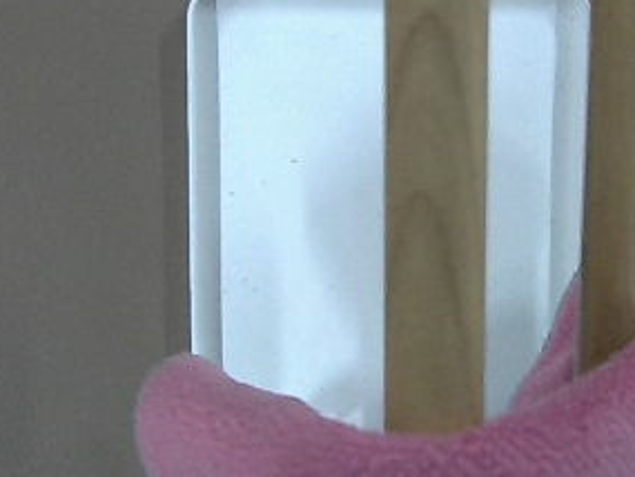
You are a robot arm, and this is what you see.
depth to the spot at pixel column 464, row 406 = 0.153 meters
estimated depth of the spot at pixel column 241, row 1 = 0.263 meters
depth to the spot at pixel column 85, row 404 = 0.284 meters
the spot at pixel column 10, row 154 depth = 0.268 meters
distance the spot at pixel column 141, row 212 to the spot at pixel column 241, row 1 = 0.061 meters
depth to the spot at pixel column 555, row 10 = 0.271 meters
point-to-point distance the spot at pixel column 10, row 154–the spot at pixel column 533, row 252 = 0.141 meters
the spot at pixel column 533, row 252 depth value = 0.285 meters
